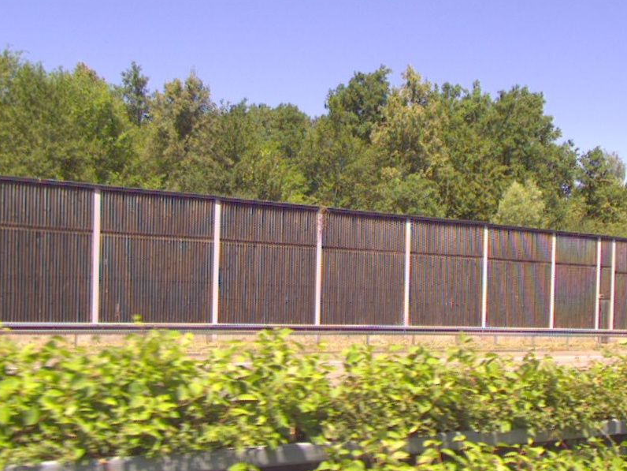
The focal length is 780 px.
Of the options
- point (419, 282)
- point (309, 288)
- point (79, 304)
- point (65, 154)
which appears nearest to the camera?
point (79, 304)

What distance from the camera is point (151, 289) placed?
24.8 m

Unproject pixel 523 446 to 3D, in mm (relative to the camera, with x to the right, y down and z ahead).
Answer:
(1342, 1298, 4879)

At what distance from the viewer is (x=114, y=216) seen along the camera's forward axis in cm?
2430

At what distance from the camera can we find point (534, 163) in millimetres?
62839

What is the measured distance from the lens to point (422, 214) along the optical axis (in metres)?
30.5

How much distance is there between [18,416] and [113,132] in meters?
40.3

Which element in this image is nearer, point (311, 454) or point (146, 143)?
point (311, 454)

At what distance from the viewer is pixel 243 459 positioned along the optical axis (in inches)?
151

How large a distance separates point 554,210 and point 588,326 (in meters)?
33.2

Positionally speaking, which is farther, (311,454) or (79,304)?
(79,304)

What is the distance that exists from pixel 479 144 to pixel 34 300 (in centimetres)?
3471

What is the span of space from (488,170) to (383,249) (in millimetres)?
20813

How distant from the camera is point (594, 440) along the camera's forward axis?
4994mm

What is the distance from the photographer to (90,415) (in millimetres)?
3597

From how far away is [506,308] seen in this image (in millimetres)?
32708

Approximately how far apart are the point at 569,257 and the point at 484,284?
5.32m

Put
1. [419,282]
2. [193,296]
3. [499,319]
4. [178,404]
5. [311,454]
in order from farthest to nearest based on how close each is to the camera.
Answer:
[499,319]
[419,282]
[193,296]
[311,454]
[178,404]

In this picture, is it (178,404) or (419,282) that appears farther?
(419,282)

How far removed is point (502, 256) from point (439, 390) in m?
29.2

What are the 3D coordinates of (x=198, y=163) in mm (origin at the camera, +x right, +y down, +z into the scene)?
(-6332, -3754, 43407)

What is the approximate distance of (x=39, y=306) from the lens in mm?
22942

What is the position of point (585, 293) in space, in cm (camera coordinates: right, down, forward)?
(1243, 257, 3535)
